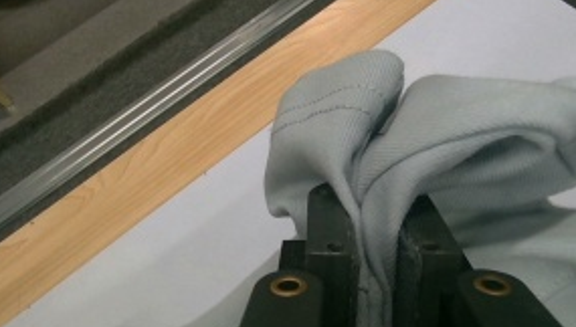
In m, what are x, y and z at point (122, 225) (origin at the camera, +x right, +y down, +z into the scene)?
(-0.165, 0.063, 0.448)

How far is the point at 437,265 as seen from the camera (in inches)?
2.97

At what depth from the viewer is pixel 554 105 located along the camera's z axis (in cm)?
8.9

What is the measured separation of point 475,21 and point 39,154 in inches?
48.19

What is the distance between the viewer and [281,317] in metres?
0.06

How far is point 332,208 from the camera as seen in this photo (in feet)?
0.32

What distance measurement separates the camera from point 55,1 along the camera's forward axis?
60.40 inches

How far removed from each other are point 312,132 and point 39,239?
17.55 inches

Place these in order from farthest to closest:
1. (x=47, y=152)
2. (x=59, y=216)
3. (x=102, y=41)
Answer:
(x=102, y=41)
(x=47, y=152)
(x=59, y=216)

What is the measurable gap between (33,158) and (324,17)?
1.08m

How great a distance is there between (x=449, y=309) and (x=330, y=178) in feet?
0.13

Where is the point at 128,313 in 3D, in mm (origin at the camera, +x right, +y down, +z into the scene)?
(-139, 132, 384)

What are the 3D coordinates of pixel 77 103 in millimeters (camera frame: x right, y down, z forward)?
(-615, -173, 1344)

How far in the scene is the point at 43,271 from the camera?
0.44m

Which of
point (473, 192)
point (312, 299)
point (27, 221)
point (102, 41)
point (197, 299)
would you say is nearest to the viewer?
point (312, 299)

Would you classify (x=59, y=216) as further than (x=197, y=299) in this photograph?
Yes

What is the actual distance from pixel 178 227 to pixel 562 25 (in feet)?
1.41

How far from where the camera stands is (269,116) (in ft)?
1.56

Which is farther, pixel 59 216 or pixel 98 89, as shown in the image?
pixel 98 89

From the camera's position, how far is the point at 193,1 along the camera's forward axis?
1.42 metres

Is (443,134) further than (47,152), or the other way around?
(47,152)

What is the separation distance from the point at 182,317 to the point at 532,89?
1.138 ft

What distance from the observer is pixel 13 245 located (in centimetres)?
46.4
